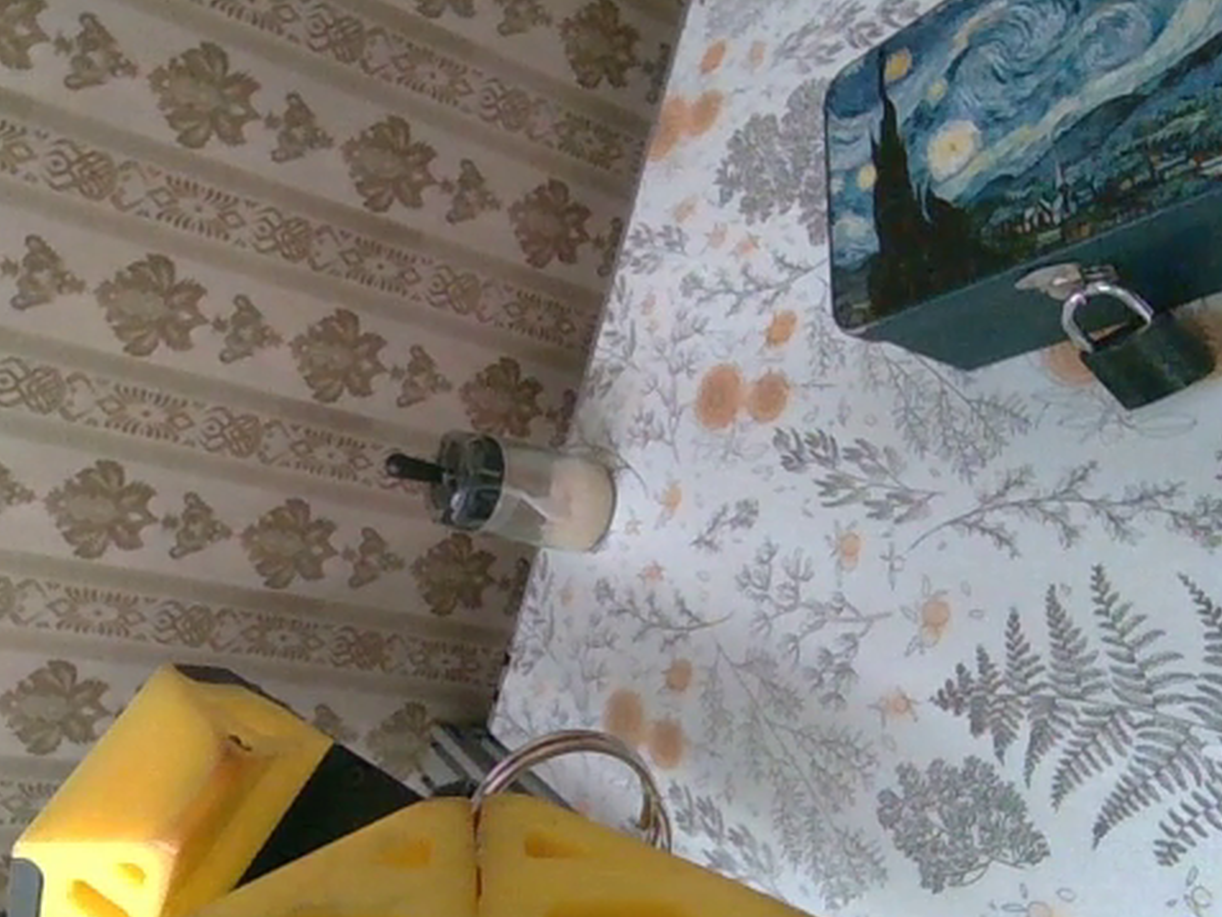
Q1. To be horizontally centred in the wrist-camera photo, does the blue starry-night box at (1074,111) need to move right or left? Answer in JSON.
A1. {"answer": "left"}

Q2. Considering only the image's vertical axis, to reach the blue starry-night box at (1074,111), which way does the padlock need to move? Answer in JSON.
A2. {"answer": "up"}

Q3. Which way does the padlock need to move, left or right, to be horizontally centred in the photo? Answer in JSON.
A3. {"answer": "left"}

